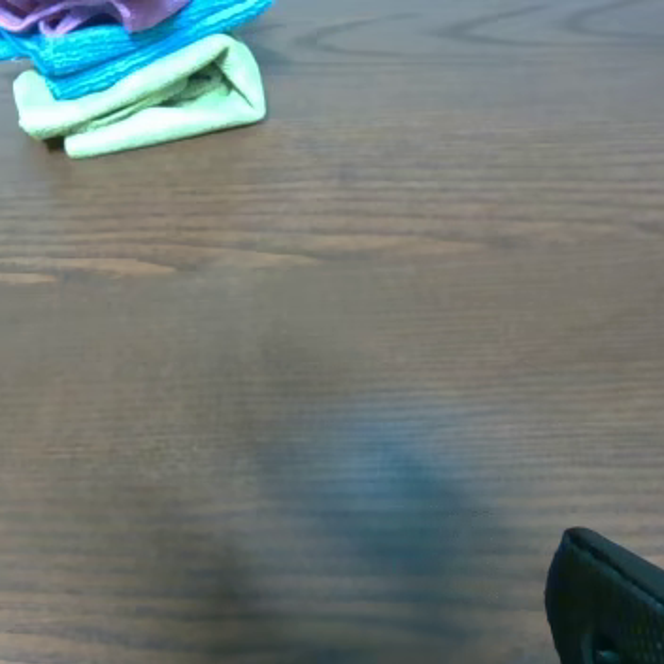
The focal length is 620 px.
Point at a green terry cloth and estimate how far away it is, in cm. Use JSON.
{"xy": [191, 95], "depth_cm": 39.0}
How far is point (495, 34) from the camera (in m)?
0.464
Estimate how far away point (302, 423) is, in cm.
25.3
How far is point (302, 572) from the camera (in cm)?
21.3
